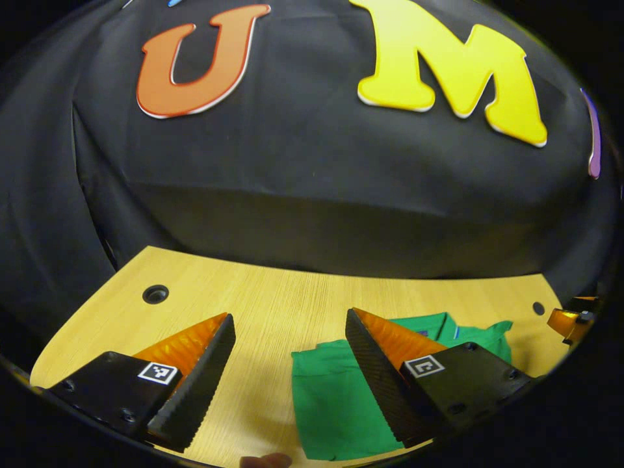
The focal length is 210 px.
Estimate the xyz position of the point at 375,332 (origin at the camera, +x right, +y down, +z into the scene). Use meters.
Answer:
(0.039, 0.066, 0.107)

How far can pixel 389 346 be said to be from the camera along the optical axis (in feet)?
0.296

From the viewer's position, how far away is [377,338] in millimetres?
101

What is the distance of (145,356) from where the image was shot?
0.060 metres

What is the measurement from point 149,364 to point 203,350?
3.3 centimetres

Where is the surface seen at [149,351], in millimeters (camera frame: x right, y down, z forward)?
(-82, 69, 65)

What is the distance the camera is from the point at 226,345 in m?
0.107

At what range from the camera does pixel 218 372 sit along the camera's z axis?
8.3 centimetres

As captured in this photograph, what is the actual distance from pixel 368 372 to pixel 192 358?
0.096 m

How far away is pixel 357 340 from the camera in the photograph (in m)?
0.115

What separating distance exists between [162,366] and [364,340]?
0.353ft

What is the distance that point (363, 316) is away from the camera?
12.6cm

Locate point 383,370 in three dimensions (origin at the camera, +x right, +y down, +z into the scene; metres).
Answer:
(0.036, 0.074, 0.076)

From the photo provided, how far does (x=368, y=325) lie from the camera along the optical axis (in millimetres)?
117

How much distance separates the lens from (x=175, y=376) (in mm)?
50
